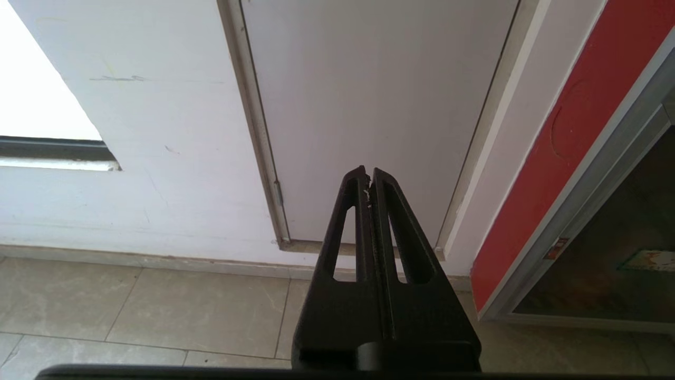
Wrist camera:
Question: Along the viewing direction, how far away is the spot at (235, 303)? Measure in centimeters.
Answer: 121.1 cm

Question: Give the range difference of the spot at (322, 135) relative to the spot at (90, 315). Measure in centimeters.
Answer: -35.7 cm

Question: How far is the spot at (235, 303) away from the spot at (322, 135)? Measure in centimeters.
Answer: 73.3 cm

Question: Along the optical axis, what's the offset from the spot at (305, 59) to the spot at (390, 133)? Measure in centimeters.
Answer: 11.8 cm

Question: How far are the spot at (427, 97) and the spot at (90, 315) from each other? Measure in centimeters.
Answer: 131.6 cm

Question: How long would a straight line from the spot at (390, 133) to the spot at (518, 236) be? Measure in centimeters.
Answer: 38.3 cm

